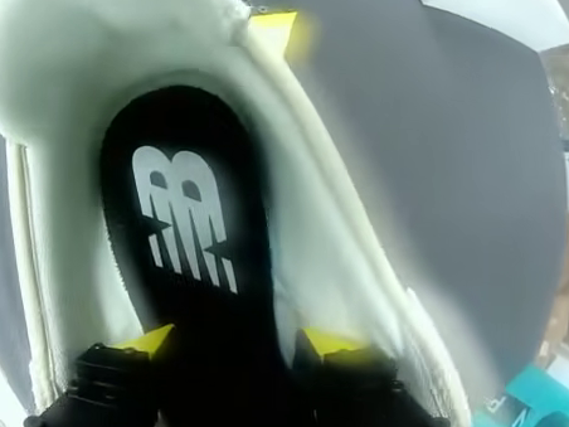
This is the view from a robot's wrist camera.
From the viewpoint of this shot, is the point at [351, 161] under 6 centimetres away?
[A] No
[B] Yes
A

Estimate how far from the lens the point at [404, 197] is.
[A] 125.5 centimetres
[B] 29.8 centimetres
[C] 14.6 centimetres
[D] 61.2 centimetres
C

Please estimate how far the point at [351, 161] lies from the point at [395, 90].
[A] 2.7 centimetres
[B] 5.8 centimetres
B

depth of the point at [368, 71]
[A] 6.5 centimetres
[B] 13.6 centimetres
B

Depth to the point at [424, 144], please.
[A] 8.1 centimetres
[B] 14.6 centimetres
B

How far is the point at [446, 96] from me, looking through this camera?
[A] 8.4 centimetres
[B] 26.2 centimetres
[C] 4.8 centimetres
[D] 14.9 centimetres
D

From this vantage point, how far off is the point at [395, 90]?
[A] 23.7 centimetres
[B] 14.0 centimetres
B

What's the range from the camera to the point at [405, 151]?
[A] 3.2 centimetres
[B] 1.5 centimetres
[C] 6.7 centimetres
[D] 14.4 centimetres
D

